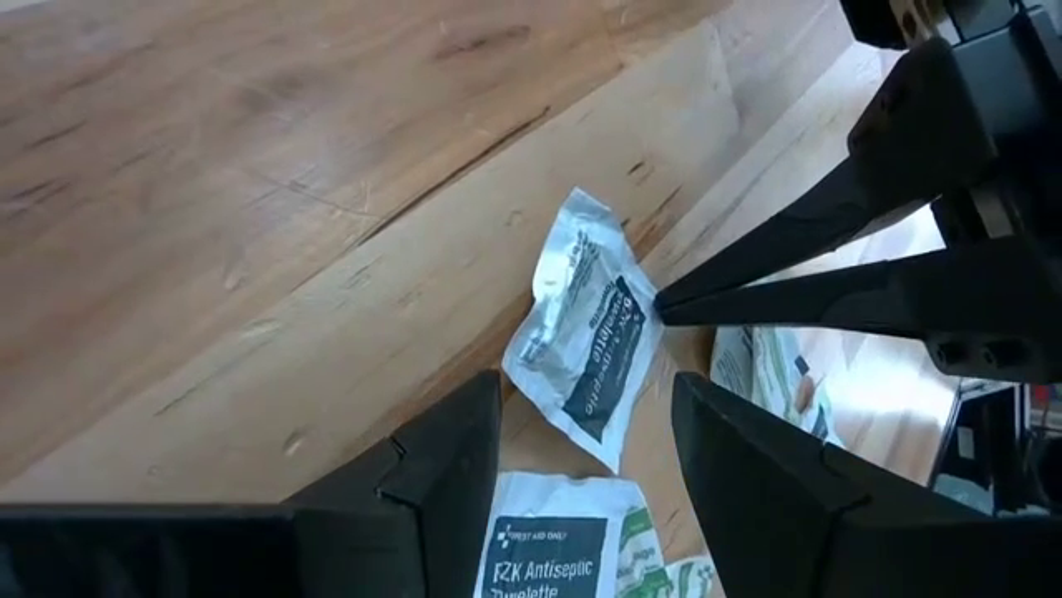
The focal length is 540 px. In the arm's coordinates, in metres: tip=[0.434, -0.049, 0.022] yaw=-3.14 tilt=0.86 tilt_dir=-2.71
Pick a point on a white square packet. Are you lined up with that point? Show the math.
White square packet: at (584, 346)
Spot straight below the gripper: (542, 389)
Gap right in the image ≈ 0.013 m
Gap up in the image ≈ 0.008 m
Image right, in the arm's axes = (cos(yaw), sin(yaw)) = (cos(-3.14), sin(-3.14)) = (-1.000, -0.002)
Image up, in the arm's axes = (-sin(yaw), cos(yaw)) = (0.002, -1.000)
Move = gap right * image right + gap up * image up = 0.013 * (-1.000, -0.002) + 0.008 * (0.002, -1.000) = (-0.013, -0.008) m
Target = tip + move = (0.434, -0.049) + (-0.013, -0.008) = (0.421, -0.057) m
Length of the move = sqrt((-0.013)^2 + (-0.008)^2) = 0.015 m
Lined up (within 0.02 m)? 0.015 < 0.02, so yes
